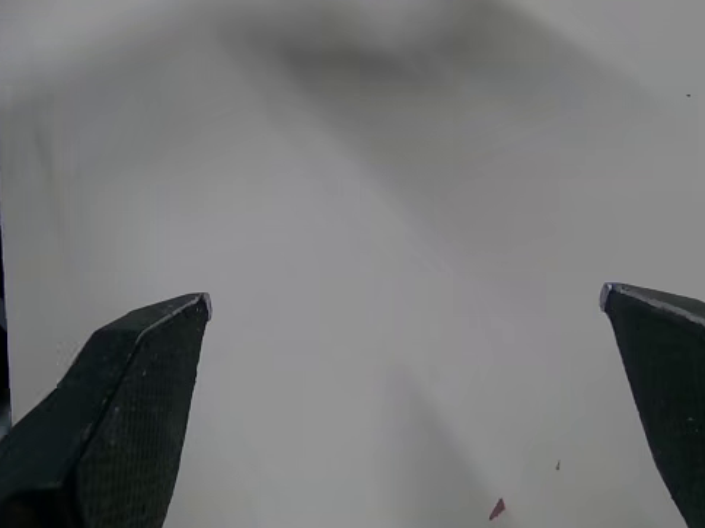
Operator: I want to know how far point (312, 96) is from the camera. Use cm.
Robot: approximately 31.1 cm
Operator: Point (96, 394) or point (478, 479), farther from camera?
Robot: point (478, 479)
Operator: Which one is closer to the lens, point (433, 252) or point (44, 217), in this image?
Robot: point (433, 252)
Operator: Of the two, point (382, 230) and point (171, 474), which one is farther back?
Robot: point (382, 230)
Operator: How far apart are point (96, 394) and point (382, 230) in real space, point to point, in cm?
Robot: approximately 19.3 cm
